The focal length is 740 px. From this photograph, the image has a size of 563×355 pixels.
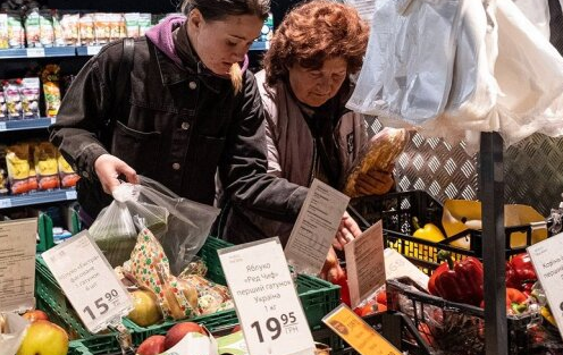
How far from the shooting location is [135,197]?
6.12ft

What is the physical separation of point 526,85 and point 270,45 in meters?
1.30

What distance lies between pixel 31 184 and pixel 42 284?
9.13ft

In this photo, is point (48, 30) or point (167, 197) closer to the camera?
point (167, 197)

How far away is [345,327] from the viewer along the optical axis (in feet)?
4.01

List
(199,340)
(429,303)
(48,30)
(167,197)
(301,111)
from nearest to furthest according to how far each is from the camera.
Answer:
1. (199,340)
2. (429,303)
3. (167,197)
4. (301,111)
5. (48,30)

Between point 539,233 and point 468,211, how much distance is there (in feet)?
1.52

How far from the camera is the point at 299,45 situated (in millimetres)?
2344

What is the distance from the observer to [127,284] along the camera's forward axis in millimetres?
1707

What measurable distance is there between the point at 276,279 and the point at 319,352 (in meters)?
0.19

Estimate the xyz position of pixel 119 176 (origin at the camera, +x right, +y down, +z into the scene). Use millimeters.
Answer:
(-484, -4, 2211)

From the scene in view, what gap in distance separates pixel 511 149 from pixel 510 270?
37.3 inches

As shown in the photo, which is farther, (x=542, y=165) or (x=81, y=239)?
(x=542, y=165)

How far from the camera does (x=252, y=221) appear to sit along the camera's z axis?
2.43m

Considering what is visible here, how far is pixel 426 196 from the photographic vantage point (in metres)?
2.20

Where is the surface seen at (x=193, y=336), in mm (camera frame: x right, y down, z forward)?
(-147, 264, 1246)

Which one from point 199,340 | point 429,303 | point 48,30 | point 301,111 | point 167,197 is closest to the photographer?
point 199,340

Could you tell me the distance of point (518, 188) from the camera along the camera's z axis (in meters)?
2.61

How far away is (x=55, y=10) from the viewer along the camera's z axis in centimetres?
448

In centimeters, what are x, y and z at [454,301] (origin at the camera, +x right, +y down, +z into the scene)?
(36, 25, 156)

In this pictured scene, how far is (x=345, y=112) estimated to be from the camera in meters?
2.58

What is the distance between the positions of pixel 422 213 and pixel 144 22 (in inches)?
120

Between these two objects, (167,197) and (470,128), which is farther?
(167,197)
